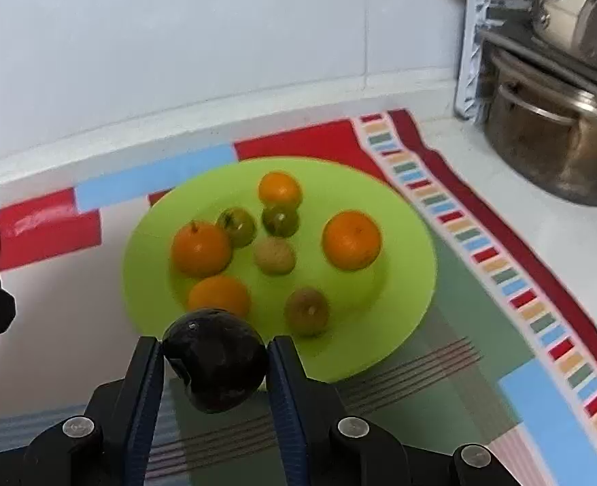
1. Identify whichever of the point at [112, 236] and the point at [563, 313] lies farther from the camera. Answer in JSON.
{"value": "point at [112, 236]"}
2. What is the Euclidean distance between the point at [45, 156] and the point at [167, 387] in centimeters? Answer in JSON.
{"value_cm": 25.7}
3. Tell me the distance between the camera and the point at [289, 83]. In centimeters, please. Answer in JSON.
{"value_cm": 39.7}
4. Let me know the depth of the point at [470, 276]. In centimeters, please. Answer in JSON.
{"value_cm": 29.5}
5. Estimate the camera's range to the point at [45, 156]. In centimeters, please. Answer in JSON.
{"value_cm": 33.6}
